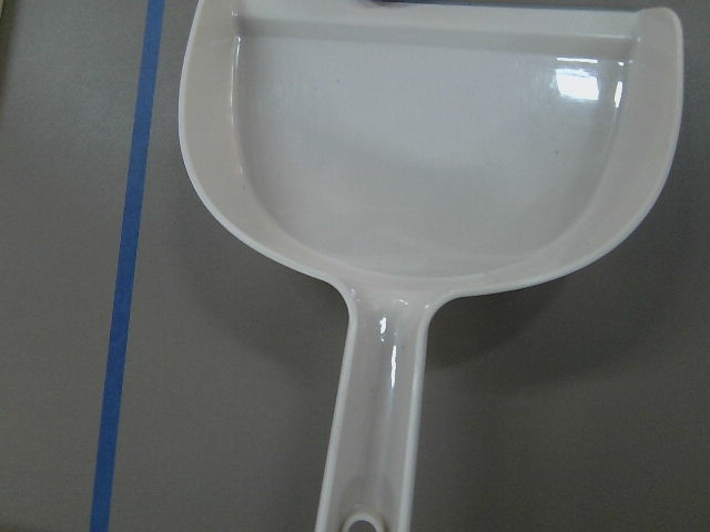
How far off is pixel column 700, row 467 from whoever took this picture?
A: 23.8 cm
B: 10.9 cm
A
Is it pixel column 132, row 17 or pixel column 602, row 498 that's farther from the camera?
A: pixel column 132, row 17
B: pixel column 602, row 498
A
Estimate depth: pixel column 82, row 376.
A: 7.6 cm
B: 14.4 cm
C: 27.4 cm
C
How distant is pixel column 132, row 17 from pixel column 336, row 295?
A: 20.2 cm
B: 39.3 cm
A
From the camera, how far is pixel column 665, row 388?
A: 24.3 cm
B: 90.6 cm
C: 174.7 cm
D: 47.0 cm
A
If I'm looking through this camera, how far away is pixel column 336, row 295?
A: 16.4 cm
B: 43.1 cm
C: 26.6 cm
C
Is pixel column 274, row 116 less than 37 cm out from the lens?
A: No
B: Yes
B
